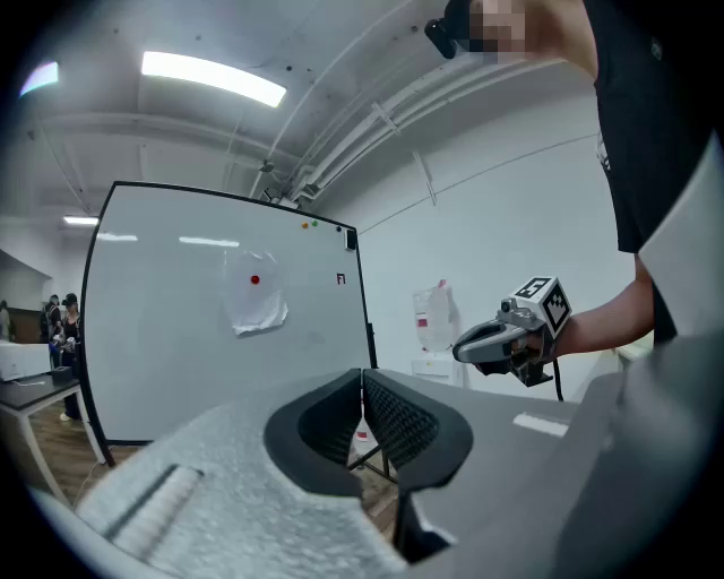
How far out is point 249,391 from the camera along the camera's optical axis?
1.600 ft

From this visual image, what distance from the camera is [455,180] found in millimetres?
1248

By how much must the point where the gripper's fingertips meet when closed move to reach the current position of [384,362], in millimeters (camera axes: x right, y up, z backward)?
(219, -713, -1525)

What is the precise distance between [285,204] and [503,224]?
2.680 m

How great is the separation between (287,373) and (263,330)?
19.5 centimetres

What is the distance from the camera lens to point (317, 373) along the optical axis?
68.0 centimetres

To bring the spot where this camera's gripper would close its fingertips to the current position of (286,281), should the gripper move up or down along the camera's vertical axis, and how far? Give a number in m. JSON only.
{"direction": "up", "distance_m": 0.078}

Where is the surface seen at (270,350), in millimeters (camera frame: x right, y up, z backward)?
(-342, -240, -581)

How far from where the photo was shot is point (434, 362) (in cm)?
106.3

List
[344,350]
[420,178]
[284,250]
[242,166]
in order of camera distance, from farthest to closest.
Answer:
[242,166] → [420,178] → [344,350] → [284,250]

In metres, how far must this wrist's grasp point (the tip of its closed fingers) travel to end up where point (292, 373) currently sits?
0.646

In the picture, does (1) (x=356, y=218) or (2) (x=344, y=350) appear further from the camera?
(1) (x=356, y=218)

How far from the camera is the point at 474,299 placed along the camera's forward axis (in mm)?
1159

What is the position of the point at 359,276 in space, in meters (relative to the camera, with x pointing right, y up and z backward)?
(-0.014, 0.060, -0.978)

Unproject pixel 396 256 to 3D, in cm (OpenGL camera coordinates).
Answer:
(33.8, 29.9, -162.3)

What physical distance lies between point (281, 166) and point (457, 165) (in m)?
2.356

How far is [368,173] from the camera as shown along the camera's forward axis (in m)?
1.904

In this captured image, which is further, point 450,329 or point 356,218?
point 356,218

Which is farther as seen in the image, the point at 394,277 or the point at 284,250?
the point at 394,277

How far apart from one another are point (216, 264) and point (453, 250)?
1498 mm

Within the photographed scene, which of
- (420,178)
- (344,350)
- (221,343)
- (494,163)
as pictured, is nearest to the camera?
(221,343)

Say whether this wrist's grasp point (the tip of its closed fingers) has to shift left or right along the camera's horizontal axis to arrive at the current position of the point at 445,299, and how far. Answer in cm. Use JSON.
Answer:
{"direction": "right", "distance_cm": 60.6}

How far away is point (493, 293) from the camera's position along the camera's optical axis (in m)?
1.068

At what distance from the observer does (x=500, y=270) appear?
3.413ft

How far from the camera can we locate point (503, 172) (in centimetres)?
96.7

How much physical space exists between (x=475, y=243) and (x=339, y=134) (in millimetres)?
1976

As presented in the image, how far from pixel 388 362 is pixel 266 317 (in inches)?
53.17
